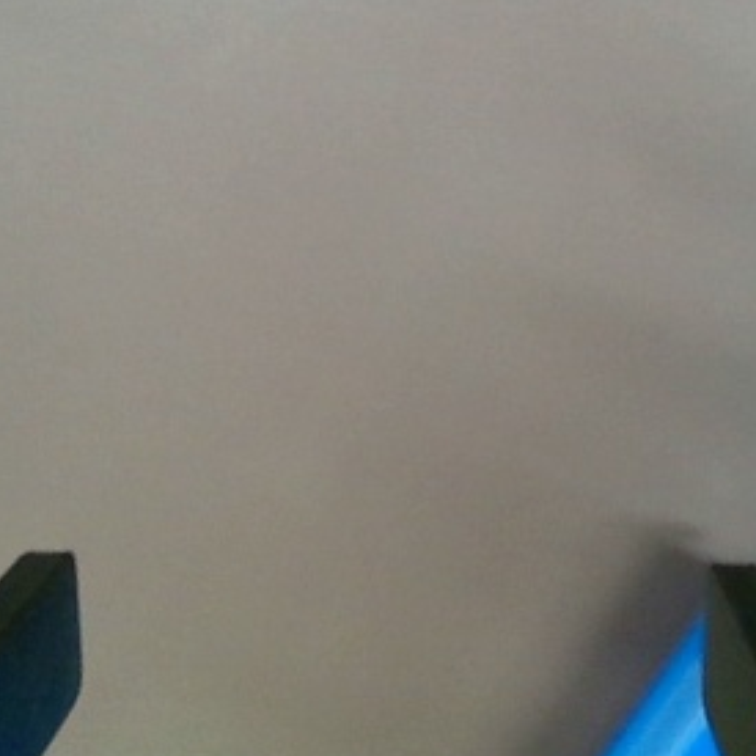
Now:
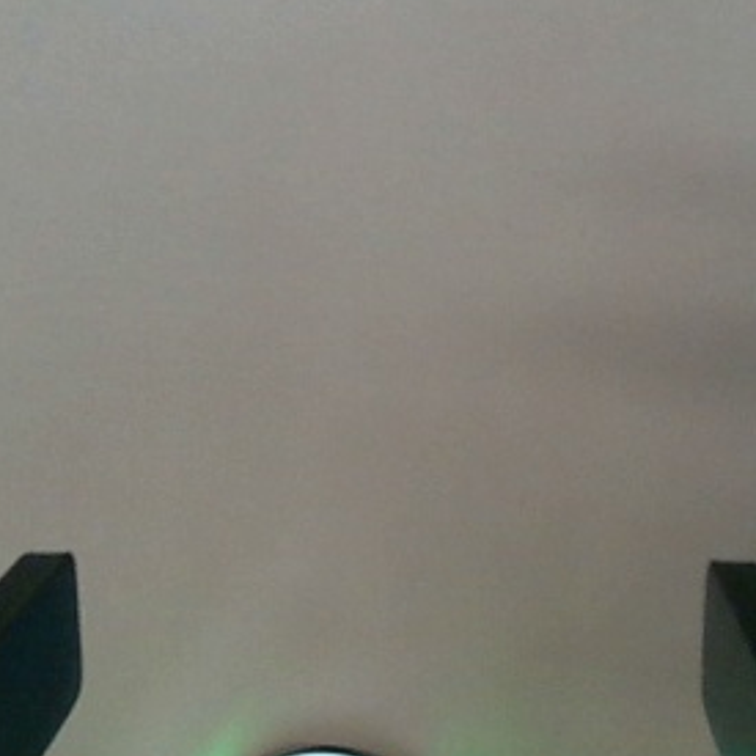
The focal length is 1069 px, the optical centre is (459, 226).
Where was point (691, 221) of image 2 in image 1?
[471, 424]
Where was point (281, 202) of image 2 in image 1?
[49, 290]
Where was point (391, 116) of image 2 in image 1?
[183, 236]
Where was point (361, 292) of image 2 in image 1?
[113, 402]
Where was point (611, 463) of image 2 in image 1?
[333, 635]
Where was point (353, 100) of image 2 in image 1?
[146, 208]
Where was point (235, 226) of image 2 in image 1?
out of view
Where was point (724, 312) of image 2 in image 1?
[483, 521]
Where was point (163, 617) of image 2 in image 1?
out of view
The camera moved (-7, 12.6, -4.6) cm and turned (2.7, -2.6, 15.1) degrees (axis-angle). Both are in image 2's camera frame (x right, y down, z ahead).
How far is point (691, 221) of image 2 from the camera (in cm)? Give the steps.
Match in image 1: (471, 424)
Lens distortion: small
Corrected for the turn = (471, 424) rotated by (-2.7, 2.6, -15.1) degrees = (578, 460)
Shift in y = 460 - 221 = 239 px
Pixels from centre = 460 - 226 = 234 px
Depth = (focal length * move down - pixels from centre * move ahead) / shift = (1069 * 12.6 - 234 * (-4.6)) / 239 = (13469.4 - (-1076.4)) / 239 = 14545.8 / 239 = 60.9 cm
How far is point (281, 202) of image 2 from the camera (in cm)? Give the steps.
Match in image 1: (49, 290)
Lens distortion: small
Corrected for the turn = (49, 290) rotated by (-2.7, 2.6, -15.1) degrees = (138, 436)
Shift in y = 436 - 202 = 234 px
Pixels from centre = 436 - 226 = 210 px
Depth = (focal length * move down - pixels from centre * move ahead) / shift = (1069 * 12.6 - 210 * (-4.6)) / 234 = (13469.4 - (-966)) / 234 = 14435.4 / 234 = 61.7 cm
